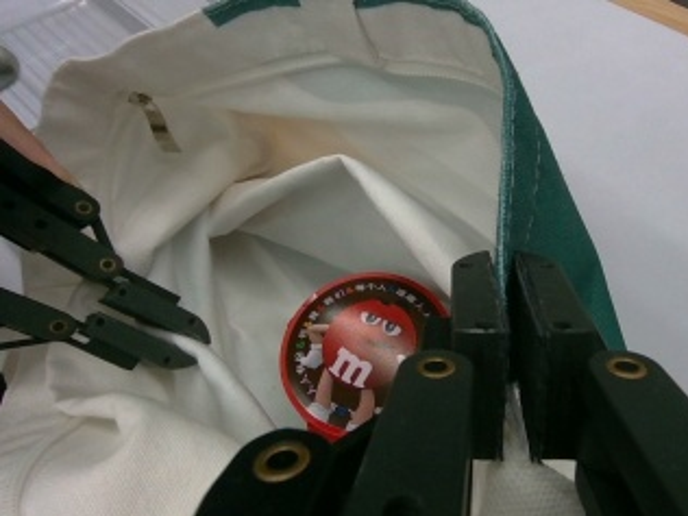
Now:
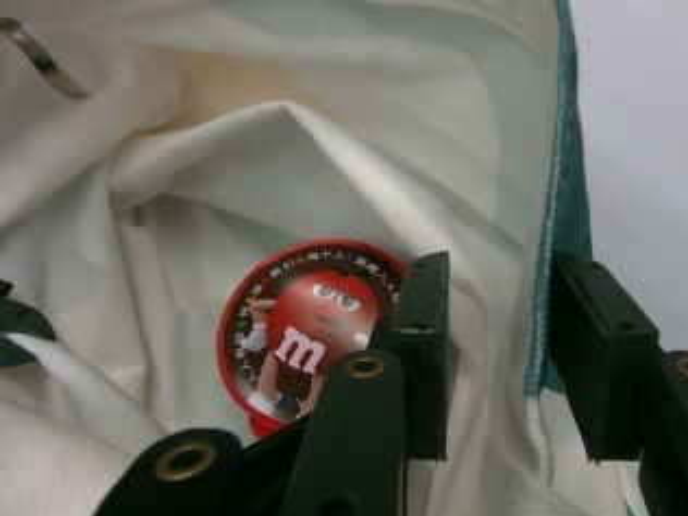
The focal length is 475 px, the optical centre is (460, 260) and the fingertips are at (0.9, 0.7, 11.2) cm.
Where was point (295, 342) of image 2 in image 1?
[346, 361]
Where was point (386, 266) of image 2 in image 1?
[422, 297]
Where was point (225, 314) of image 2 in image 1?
[286, 335]
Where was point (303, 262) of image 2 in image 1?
[352, 292]
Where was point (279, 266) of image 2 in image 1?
[331, 296]
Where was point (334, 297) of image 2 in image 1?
[378, 323]
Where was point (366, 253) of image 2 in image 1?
[404, 285]
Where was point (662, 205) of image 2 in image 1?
[661, 237]
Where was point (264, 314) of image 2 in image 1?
[320, 336]
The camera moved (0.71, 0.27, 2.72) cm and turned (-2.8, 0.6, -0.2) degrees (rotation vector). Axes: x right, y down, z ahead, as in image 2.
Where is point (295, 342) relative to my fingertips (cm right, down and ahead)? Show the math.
Same point in image 1: (346, 361)
Lens distortion: small
With the camera's turn undone = (346, 361) rotated by (2.8, -0.6, 0.2) degrees = (341, 337)
Disparity in x = 341 - 295 = 46 px
Pixels from centre = 341 - 460 = -119 px
Depth = (focal length * move right - pixels from centre * move ahead) / disparity = (475 * 0.71 - (-119) * 2.72) / 46 = (337.25 - (-323.68)) / 46 = 660.93 / 46 = 14.4 cm
Right of the camera = (x - centre x) * depth / focal length = (295 - 460) * 14.4 / 475 = -5.0 cm
Down from the camera = (y - centre y) * depth / focal length = (342 - 260) * 14.4 / 475 = 2.5 cm
From the fingertips = (right, down, depth) - fingertips = (-5.0, 2.5, 14.4) - (0.9, 0.7, 11.2) = (-5.9, 1.8, 3.2) cm
Would closing now pinch that exact spot? no
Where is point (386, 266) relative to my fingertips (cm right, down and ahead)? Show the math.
Same point in image 1: (422, 297)
Lens distortion: small
With the camera's turn undone = (422, 297) rotated by (2.8, -0.6, 0.2) degrees = (417, 274)
Disparity in x = 417 - 386 = 31 px
Pixels from centre = 417 - 460 = -43 px
Depth = (focal length * move right - pixels from centre * move ahead) / disparity = (475 * 0.71 - (-43) * 2.72) / 31 = (337.25 - (-116.96)) / 31 = 454.21 / 31 = 14.7 cm
Right of the camera = (x - centre x) * depth / focal length = (386 - 460) * 14.7 / 475 = -2.3 cm
Down from the camera = (y - centre y) * depth / focal length = (266 - 260) * 14.7 / 475 = 0.2 cm
From the fingertips = (right, down, depth) - fingertips = (-2.3, 0.2, 14.7) - (0.9, 0.7, 11.2) = (-3.2, -0.5, 3.5) cm
Would closing now pinch that exact spot? no
